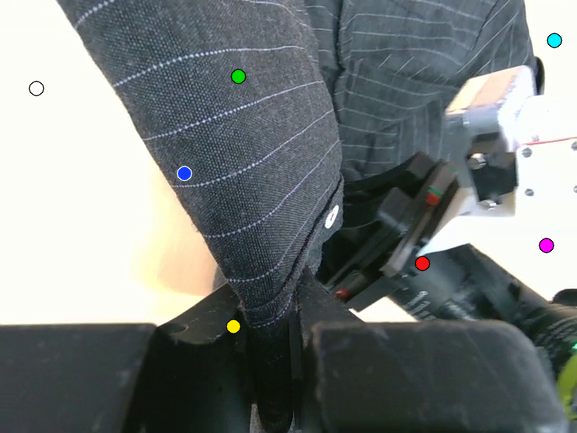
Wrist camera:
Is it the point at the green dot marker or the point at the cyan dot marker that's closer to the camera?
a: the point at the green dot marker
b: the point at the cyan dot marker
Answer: a
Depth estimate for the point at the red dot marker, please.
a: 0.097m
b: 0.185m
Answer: b
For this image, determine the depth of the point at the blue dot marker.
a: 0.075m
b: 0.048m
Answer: a
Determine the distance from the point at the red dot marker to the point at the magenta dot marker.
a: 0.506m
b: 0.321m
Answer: b
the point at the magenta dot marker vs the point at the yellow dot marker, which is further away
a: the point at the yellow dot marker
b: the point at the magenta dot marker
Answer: b
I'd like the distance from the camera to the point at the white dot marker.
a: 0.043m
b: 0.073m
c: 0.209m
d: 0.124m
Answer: c
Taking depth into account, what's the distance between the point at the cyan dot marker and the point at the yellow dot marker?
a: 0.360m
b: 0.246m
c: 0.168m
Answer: a
